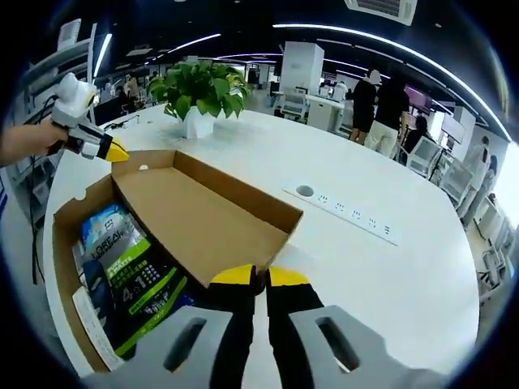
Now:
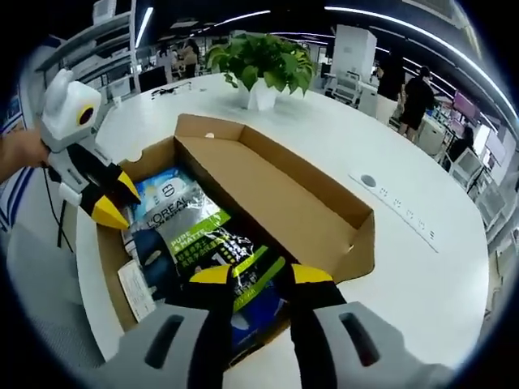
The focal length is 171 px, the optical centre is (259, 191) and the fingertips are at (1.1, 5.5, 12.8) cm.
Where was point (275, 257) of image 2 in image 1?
[180, 277]
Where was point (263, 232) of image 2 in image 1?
[169, 256]
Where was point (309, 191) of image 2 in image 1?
[238, 205]
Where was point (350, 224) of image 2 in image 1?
[280, 229]
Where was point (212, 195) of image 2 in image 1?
[140, 226]
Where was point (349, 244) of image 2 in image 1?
[275, 250]
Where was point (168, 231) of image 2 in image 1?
[106, 260]
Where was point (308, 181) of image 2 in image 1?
[236, 196]
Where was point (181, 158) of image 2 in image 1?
[118, 194]
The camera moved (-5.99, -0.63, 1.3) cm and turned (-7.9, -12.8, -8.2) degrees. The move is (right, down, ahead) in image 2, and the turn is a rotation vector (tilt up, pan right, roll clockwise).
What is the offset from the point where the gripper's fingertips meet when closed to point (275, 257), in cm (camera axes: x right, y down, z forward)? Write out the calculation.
Same point in image 1: (180, 277)
Lens distortion: too large to triangulate
Depth ≈ 13.5 cm
Right of the camera ≈ 1.3 cm
Down from the camera ≈ 5.5 cm
From the fingertips = (right, down, depth) - fingertips = (1.3, 5.5, 13.5) - (1.1, 5.5, 12.8) = (0.2, 0.0, 0.7) cm
Between the fingers? maybe
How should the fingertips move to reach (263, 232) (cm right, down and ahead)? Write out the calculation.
Same point in image 1: (169, 256)
Lens distortion: too large to triangulate
Depth ≈ 14.5 cm
Right of the camera = (x - centre x) · depth / focal length = (263 - 259) · 14.5 / 171 = 0.3 cm
Down from the camera = (y - centre y) · depth / focal length = (232 - 191) · 14.5 / 171 = 3.5 cm
From the fingertips = (right, down, depth) - fingertips = (0.3, 3.5, 14.5) - (1.1, 5.5, 12.8) = (-0.8, -2.0, 1.7) cm
Between the fingers? no
